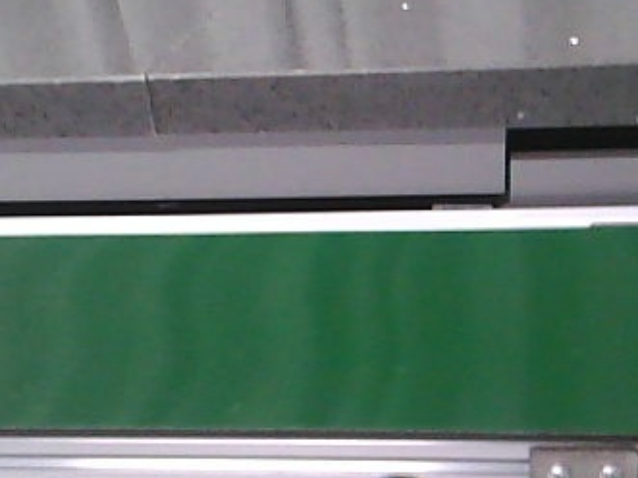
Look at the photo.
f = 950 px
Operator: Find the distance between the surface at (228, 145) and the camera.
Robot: 619 millimetres
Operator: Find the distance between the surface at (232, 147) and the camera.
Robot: 617 millimetres
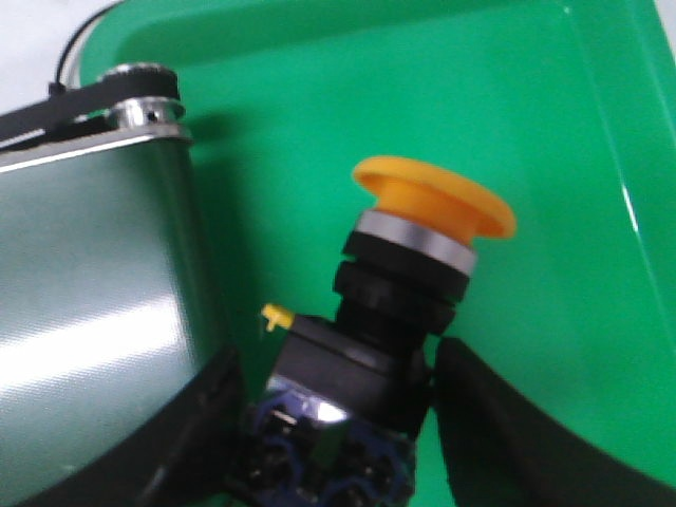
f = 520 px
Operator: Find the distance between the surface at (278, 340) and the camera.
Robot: 233 millimetres
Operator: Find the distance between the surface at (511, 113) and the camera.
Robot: 259 millimetres
